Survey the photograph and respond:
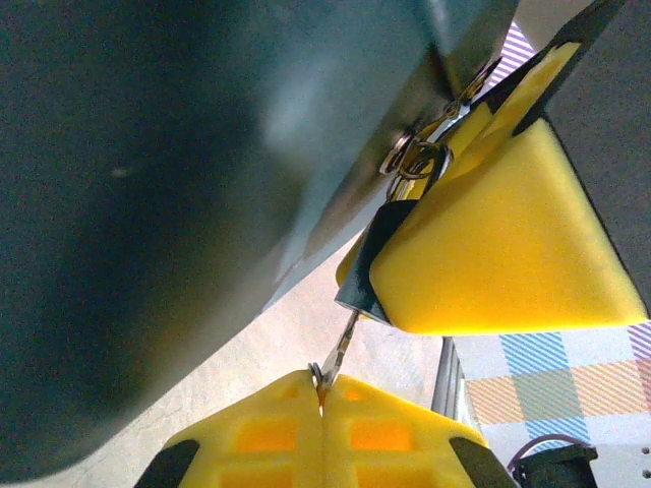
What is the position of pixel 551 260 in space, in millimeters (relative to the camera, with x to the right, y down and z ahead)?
(36, 2, 61)

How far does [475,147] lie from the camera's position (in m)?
0.071

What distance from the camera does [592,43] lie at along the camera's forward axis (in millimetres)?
61

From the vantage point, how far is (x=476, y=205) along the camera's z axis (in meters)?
0.063

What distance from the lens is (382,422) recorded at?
2.80 inches

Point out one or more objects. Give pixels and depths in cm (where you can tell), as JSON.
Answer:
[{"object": "metal shackle", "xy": [425, 162]}, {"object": "padlock", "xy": [377, 238], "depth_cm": 8.1}, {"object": "key", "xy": [341, 346]}]

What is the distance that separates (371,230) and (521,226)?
0.030 meters

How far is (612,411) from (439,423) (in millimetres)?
747

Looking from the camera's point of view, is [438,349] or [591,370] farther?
[591,370]

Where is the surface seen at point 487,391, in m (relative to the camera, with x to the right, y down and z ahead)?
(0.292, 0.255, 0.689)

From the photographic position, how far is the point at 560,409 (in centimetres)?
65.0

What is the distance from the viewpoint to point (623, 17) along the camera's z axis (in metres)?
0.062

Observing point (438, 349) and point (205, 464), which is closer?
point (205, 464)

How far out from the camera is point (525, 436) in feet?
2.234

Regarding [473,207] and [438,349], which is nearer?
[473,207]

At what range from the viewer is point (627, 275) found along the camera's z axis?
5.9cm

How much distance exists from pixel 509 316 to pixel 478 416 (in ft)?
2.443
